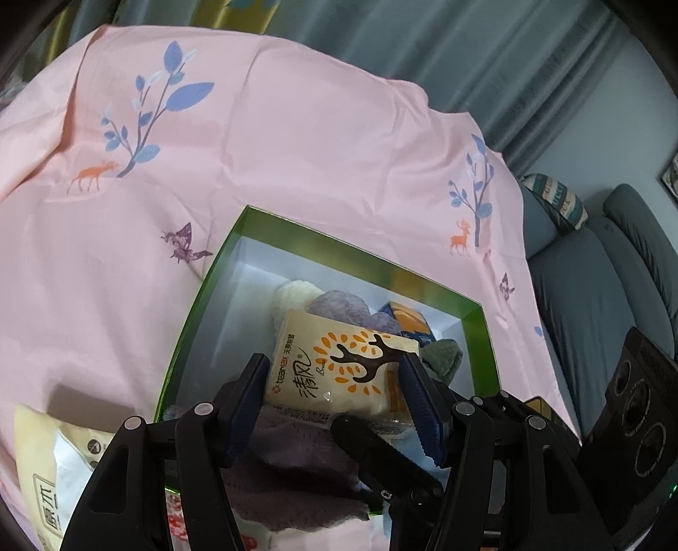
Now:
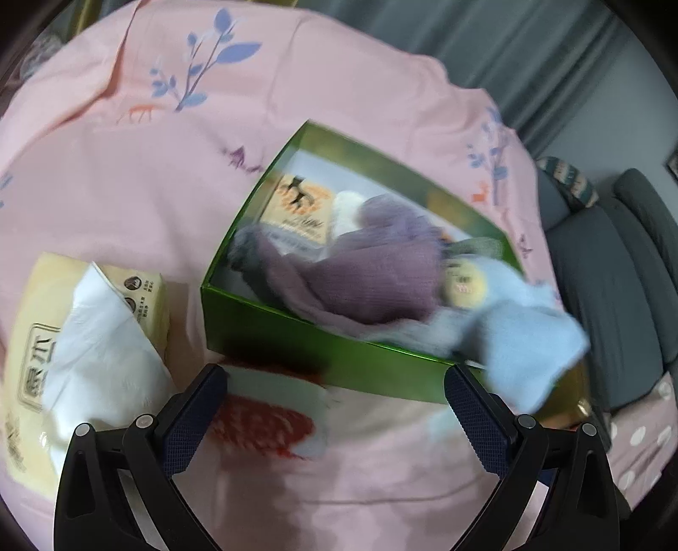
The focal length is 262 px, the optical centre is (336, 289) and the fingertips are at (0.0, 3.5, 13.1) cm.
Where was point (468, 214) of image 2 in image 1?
[437, 290]
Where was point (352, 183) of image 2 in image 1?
[304, 269]
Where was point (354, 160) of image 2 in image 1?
[305, 245]
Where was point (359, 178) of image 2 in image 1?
[312, 262]
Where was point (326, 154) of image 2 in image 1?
[273, 240]
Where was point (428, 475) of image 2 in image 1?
out of view
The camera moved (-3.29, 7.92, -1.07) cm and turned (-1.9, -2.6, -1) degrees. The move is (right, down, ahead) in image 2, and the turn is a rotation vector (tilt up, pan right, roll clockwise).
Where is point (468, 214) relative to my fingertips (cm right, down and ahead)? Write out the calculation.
In image 1: (437, 290)
Lens distortion: too large to triangulate
Depth by eye ≈ 25.8 cm
Right of the camera ≈ 14.8 cm
Down from the camera ≈ -8.5 cm
Offset = (right, down, depth) − fingertips = (14.8, -8.5, 25.8) − (0.0, 3.5, 13.1) = (14.8, -12.0, 12.7) cm
Between the fingers? no
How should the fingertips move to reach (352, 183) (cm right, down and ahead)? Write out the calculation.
In image 1: (304, 269)
Lens distortion: too large to triangulate
Depth by eye ≈ 24.8 cm
Right of the camera ≈ 1.7 cm
Down from the camera ≈ -10.7 cm
Offset = (right, down, depth) − fingertips = (1.7, -10.7, 24.8) − (0.0, 3.5, 13.1) = (1.7, -14.2, 11.7) cm
Between the fingers? no
